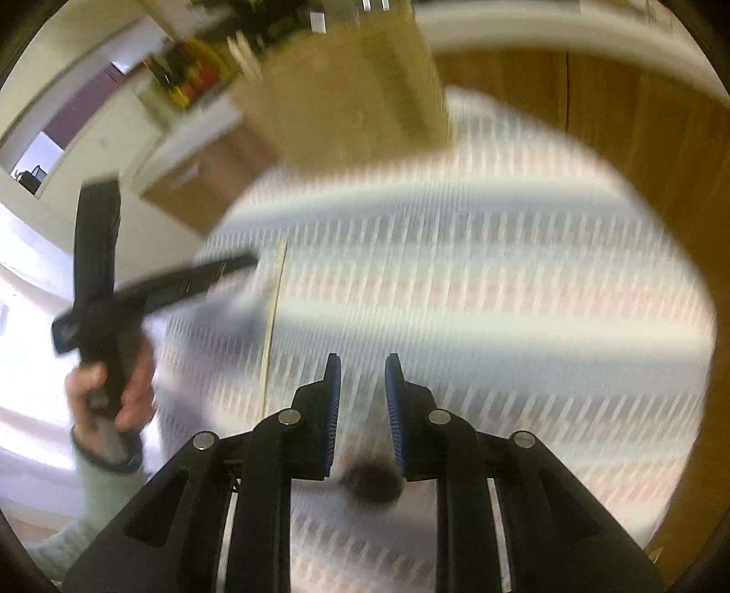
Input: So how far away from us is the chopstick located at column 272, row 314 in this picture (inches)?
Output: about 10.1 inches
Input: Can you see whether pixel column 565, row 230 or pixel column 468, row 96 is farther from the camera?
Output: pixel column 468, row 96
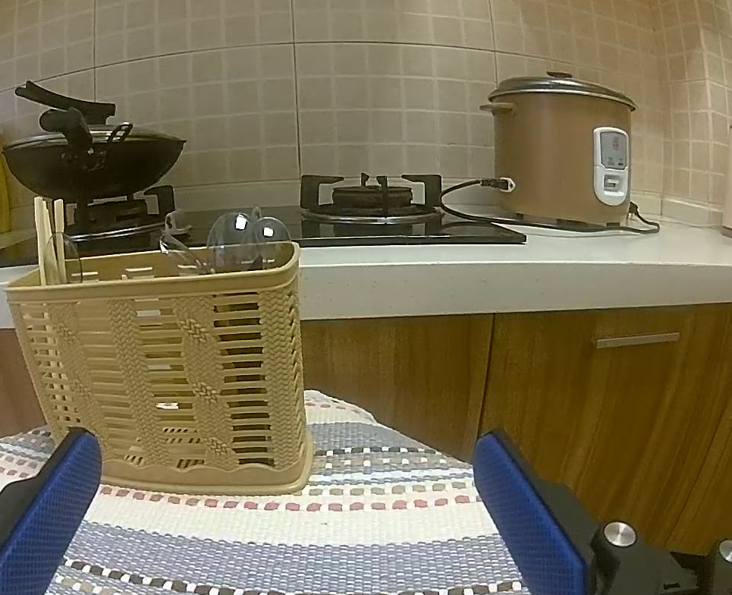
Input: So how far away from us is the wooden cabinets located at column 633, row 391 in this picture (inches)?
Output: about 20.9 inches
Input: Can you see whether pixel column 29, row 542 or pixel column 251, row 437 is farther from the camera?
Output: pixel column 251, row 437
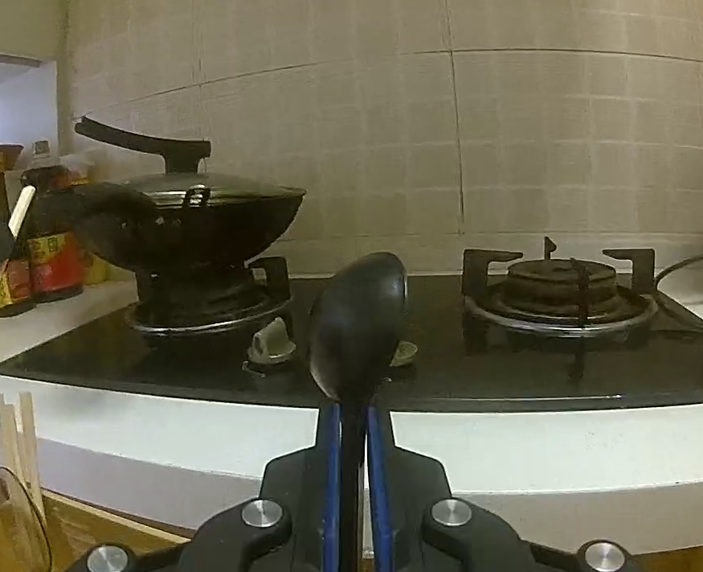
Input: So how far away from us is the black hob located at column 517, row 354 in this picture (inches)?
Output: about 15.4 inches
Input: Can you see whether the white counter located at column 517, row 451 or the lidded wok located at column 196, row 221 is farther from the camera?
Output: the lidded wok
